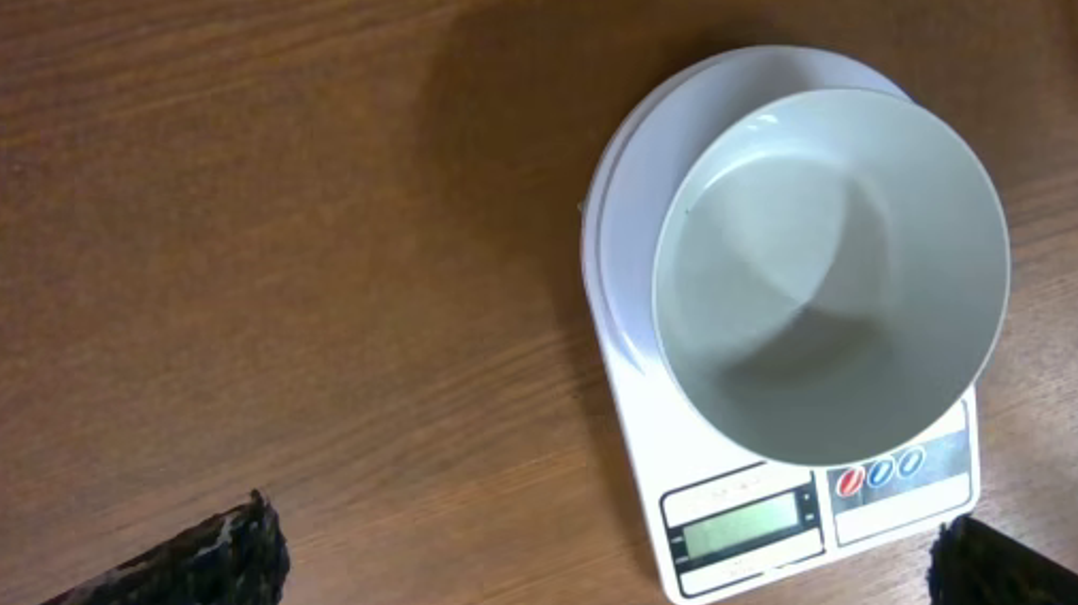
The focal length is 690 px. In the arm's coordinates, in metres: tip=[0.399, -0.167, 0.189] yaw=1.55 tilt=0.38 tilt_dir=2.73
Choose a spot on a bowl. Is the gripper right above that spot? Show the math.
Bowl: pixel (829, 265)
Going straight down, the gripper lands at: (546, 336)
Gap right in the image ≈ 0.104 m
Gap up in the image ≈ 0.033 m
Image right, in the arm's axes = (cos(yaw), sin(yaw)) = (cos(1.55), sin(1.55)) = (0.021, 1.000)
Image up, in the arm's axes = (-sin(yaw), cos(yaw)) = (-1.000, 0.021)
Move = gap right × image right + gap up × image up = 0.104 × (0.021, 1.000) + 0.033 × (-1.000, 0.021) = (-0.031, 0.105) m
Goal = tip + move = (0.399, -0.167) + (-0.031, 0.105) = (0.368, -0.062) m
Length of the move = √((-0.031)² + 0.105²) = 0.109 m
Lined up (within 0.02 m)? 0.109 ≥ 0.02, so no
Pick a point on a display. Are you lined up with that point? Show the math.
Display: pixel (770, 516)
Going straight down, the gripper lands at: (546, 336)
Gap right in the image ≈ 0.096 m
Gap up in the image ≈ -0.077 m
Image right, in the arm's axes = (cos(yaw), sin(yaw)) = (cos(1.55), sin(1.55)) = (0.021, 1.000)
Image up, in the arm's axes = (-sin(yaw), cos(yaw)) = (-1.000, 0.021)
Move = gap right × image right + gap up × image up = 0.096 × (0.021, 1.000) + (-0.077) × (-1.000, 0.021) = (0.079, 0.094) m
Goal = tip + move = (0.399, -0.167) + (0.079, 0.094) = (0.478, -0.073) m
Length of the move = √(0.079² + 0.094²) = 0.123 m
Lined up (within 0.02 m)? 0.123 ≥ 0.02, so no
